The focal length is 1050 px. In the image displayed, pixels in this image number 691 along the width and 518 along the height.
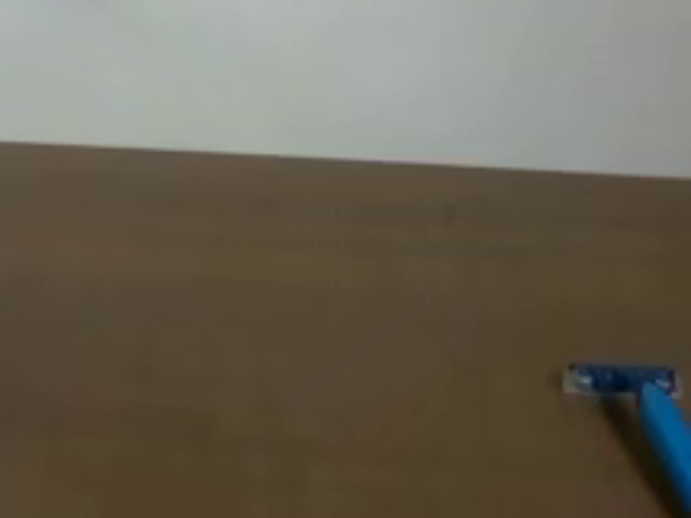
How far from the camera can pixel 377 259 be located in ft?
1.771

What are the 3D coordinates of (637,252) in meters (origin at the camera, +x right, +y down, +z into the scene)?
(0.140, -0.003, 0.577)

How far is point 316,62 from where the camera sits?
0.619m

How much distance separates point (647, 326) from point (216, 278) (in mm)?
191

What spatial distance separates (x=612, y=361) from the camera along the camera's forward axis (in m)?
0.482

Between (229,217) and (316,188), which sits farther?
(316,188)

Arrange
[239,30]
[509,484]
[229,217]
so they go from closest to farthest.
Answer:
1. [509,484]
2. [229,217]
3. [239,30]

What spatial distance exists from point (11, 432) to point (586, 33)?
404mm

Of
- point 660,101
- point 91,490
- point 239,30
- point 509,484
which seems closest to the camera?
point 91,490

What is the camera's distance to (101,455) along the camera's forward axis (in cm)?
37.5

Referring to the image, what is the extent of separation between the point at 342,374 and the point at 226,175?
0.198m

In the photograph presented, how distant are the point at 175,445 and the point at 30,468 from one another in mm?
55

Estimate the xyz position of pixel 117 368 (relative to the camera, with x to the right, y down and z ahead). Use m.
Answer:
(-0.093, 0.045, 0.423)

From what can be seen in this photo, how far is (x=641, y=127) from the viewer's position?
0.659m

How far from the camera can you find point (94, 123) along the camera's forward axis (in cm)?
61.7

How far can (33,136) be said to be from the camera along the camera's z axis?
616 mm

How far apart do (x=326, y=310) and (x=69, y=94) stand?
22.8 cm

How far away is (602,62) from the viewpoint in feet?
2.092

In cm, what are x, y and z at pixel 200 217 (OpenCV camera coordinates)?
(-7.7, -2.2, 55.6)

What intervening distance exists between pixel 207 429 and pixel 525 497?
11.4cm

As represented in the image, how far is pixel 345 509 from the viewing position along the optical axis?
0.371 meters
